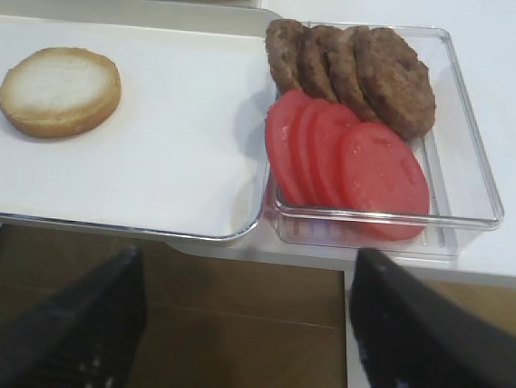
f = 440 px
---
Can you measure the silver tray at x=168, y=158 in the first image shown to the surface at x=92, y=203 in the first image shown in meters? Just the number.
0.065
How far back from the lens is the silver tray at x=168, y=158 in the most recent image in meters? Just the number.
0.340
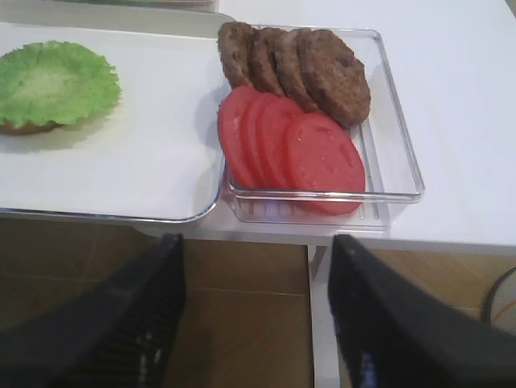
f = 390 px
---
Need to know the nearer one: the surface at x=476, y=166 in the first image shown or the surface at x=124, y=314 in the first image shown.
surface at x=124, y=314 in the first image shown
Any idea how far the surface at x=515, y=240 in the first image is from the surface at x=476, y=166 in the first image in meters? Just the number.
0.062
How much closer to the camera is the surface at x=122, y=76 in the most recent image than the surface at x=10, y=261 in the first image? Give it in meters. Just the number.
0.819
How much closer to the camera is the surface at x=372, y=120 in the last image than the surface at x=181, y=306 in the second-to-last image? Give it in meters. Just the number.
0.783
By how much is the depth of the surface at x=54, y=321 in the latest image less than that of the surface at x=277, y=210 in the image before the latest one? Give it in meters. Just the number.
0.196
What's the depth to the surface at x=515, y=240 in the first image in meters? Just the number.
0.309
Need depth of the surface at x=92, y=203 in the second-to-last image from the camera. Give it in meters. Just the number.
0.314
